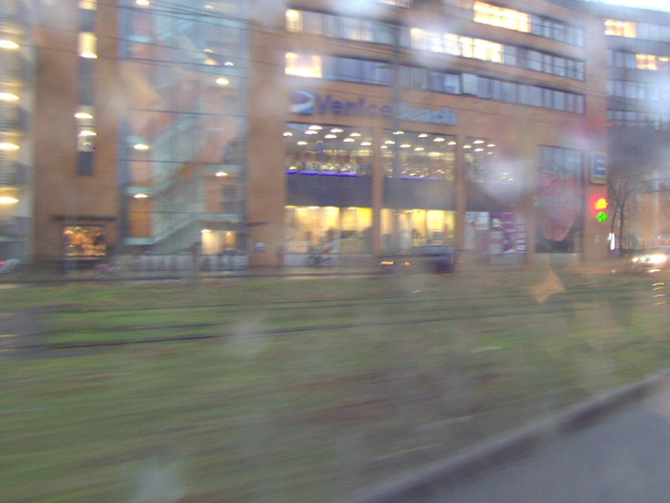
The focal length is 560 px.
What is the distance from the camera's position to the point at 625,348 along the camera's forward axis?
691 centimetres

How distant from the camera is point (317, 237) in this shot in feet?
141

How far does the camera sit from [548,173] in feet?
166

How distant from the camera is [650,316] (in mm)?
9973

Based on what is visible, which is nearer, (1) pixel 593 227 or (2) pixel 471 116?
(2) pixel 471 116

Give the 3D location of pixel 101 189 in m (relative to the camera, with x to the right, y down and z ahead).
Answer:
(-15.87, -4.06, 39.50)

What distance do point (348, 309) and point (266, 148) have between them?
30.4 metres

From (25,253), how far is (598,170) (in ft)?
160

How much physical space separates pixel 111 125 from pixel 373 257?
20.8 m

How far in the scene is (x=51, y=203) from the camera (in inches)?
1532

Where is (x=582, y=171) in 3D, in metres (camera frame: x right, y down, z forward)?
(24.06, -7.41, 52.50)

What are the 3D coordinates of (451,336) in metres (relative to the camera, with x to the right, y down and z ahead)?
(1.78, 1.24, 8.42)

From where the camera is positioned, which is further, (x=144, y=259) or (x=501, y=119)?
(x=501, y=119)

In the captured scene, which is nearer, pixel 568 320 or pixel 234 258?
pixel 568 320

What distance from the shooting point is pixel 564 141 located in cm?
5102

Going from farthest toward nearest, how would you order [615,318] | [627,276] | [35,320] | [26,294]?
1. [627,276]
2. [26,294]
3. [35,320]
4. [615,318]

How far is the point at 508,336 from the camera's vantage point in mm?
8236

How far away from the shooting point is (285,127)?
42.0m

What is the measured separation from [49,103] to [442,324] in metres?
37.2

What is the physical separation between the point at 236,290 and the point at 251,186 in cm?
2512

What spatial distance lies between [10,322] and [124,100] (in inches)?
1111

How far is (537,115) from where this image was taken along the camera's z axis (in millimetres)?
49721

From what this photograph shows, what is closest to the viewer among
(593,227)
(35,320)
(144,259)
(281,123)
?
(35,320)
